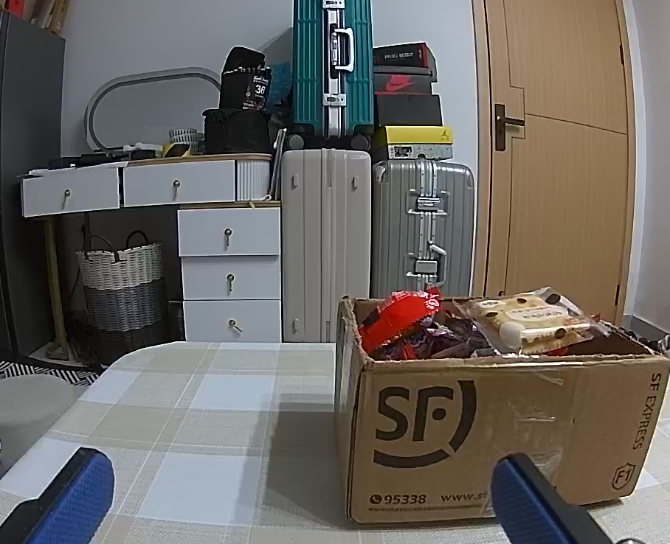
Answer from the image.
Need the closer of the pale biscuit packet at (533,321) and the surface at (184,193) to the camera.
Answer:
The pale biscuit packet at (533,321)
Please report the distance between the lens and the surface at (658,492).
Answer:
~0.21 metres
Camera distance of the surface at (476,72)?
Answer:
~1.92 metres
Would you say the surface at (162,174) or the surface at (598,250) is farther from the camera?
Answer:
The surface at (598,250)
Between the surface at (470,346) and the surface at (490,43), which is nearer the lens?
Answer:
The surface at (470,346)
